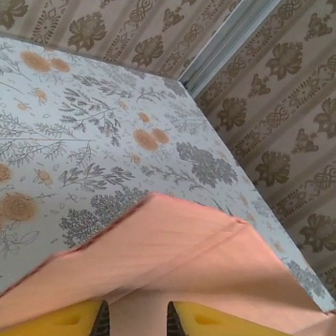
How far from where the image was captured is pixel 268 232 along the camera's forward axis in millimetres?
572

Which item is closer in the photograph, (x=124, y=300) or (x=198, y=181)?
(x=124, y=300)

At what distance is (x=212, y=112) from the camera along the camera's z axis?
2.601 feet

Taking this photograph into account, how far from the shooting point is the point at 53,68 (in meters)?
0.490

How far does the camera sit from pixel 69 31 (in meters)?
0.560

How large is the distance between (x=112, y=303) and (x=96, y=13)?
55.2 centimetres

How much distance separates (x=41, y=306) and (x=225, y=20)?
2.421ft

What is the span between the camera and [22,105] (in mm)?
403

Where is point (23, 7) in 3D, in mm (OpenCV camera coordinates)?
(-198, -220, 490)

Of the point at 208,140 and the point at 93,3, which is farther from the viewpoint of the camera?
the point at 208,140

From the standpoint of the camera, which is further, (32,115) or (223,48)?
(223,48)

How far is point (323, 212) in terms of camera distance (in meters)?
0.639

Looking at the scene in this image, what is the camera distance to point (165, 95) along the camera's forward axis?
66.1 cm

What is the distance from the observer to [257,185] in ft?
2.363

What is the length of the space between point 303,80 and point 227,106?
0.154 meters

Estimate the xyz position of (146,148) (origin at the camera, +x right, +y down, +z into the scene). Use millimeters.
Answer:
(-31, -27, 507)

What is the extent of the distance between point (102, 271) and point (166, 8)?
24.38 inches

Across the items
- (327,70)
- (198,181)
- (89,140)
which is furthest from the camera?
(327,70)

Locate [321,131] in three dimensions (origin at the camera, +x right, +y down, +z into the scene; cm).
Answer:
(25.6, -6.1, 64.4)

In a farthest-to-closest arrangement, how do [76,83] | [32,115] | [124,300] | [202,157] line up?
[202,157] > [76,83] > [32,115] > [124,300]

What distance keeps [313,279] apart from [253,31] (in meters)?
0.463

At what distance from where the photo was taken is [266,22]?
2.341 feet

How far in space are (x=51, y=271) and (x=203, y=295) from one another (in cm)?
4.9
